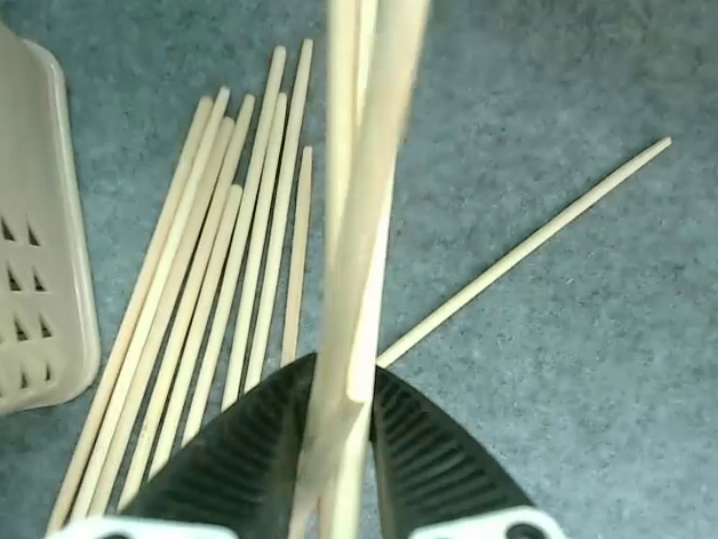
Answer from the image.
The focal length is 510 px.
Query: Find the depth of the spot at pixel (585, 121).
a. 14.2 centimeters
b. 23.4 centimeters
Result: b.
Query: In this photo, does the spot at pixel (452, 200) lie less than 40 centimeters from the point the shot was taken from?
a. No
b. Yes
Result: b.
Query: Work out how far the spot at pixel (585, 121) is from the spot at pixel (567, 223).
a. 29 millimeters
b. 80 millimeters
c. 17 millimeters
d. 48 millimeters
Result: d.
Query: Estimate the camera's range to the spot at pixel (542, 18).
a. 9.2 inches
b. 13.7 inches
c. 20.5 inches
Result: a.
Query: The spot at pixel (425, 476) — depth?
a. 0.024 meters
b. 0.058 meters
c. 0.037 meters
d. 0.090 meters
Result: d.
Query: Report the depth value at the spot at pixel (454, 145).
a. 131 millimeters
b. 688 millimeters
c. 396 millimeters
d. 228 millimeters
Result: d.
